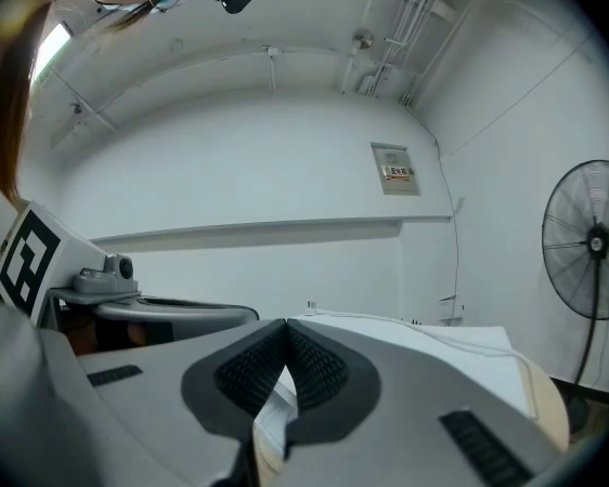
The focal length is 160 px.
[INFO] depth of the point at (229, 95): 1.3m.
[INFO] depth of the small wall panel seen at (394, 167): 1.4m.
[INFO] depth of the point at (168, 171): 1.1m.
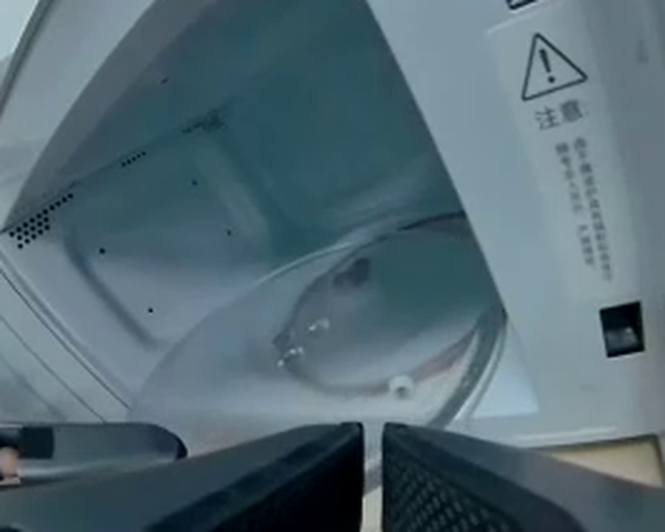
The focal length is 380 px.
[INFO] depth of the plate seen at (381, 323): 0.2m.
[INFO] depth of the point at (586, 290): 0.1m.
[INFO] depth of the point at (266, 91): 0.4m.
